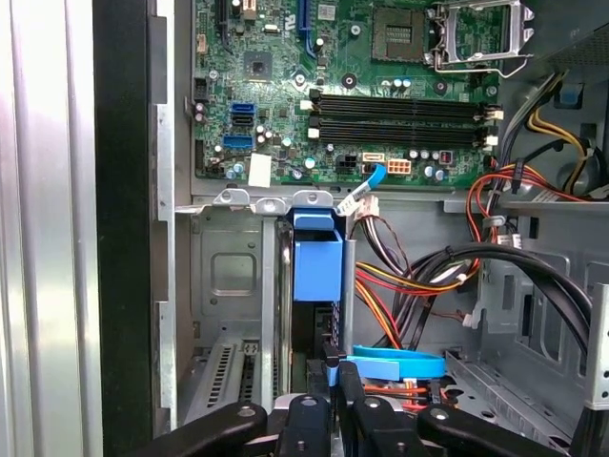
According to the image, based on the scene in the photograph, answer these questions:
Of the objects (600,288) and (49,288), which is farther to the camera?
(49,288)

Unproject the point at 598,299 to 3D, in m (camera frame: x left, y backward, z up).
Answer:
(-0.139, -0.176, -0.033)

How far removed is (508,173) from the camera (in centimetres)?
28.5

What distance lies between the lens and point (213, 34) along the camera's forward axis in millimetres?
289

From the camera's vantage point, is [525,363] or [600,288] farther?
[525,363]

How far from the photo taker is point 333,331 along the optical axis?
0.17 metres

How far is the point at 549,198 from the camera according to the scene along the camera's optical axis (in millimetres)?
286

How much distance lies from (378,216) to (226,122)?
142 millimetres

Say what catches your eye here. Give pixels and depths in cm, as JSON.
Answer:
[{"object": "disk", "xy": [316, 267], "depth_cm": 16.5}]

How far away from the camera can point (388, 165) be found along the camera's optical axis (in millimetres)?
297

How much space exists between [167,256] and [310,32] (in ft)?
0.70

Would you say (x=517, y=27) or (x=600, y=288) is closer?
(x=600, y=288)

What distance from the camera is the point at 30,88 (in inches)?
11.65

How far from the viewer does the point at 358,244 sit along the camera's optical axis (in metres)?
0.32

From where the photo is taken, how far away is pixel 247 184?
30.1 centimetres

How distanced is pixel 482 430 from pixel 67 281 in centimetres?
32.4

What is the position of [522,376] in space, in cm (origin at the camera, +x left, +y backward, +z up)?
(-16.4, -27.9, -11.1)

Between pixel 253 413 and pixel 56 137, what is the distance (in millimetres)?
296
